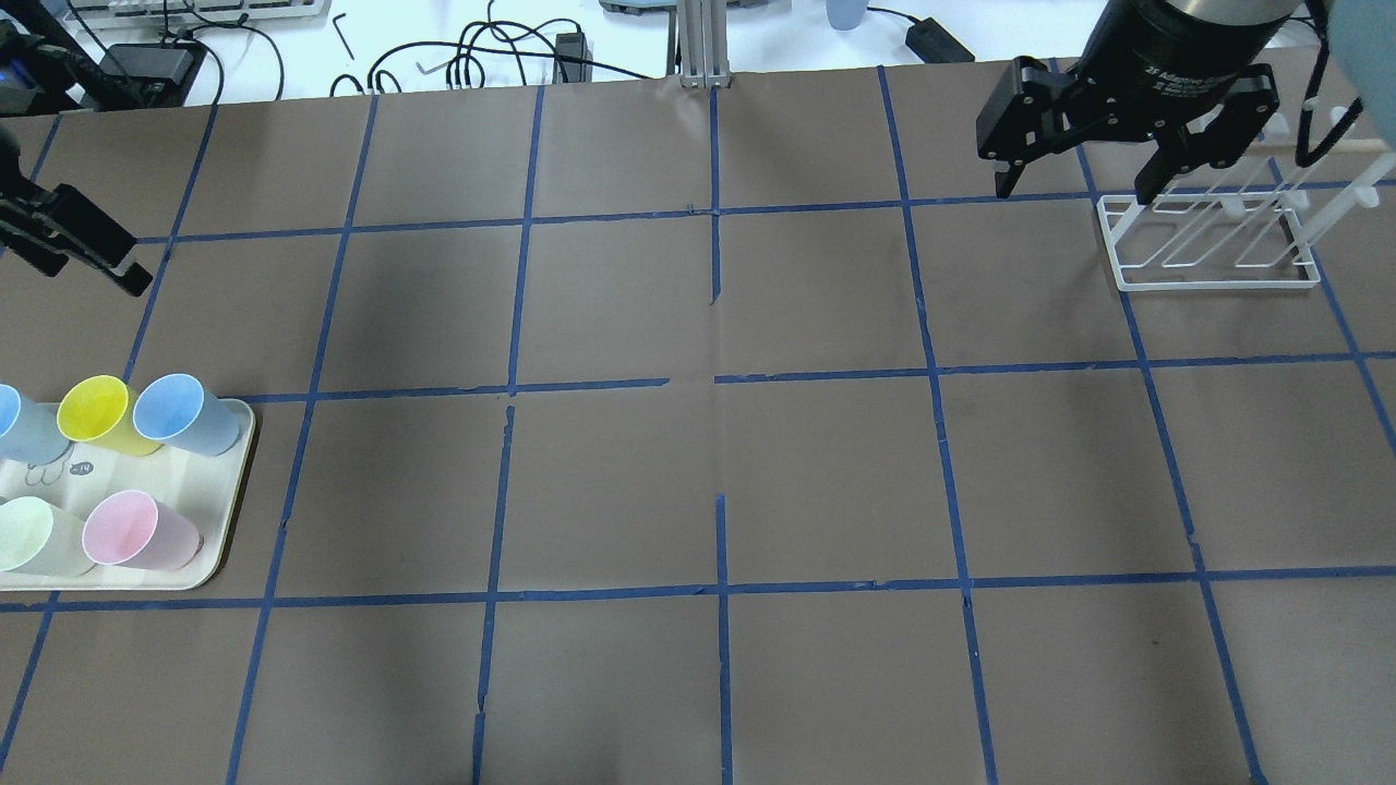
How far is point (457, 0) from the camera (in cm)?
128.9
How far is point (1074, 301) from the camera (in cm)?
90.1
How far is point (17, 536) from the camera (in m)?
0.796
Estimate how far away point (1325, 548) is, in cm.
77.2
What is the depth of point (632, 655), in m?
0.765
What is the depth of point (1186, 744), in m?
0.708
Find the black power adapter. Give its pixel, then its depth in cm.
(926, 39), 116.4 cm
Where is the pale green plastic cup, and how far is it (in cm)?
(36, 535), 80.0 cm
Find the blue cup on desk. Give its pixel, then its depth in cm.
(842, 14), 118.3 cm
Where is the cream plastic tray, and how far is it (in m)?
(109, 577), 0.821 m
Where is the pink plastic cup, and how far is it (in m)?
(125, 529), 0.804 m
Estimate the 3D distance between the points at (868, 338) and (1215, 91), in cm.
53.1
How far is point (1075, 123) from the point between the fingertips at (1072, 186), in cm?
8.4
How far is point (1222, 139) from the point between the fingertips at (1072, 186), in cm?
8.5
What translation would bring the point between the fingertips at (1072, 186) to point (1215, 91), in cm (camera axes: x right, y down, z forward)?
0.5, -1.1, -13.4
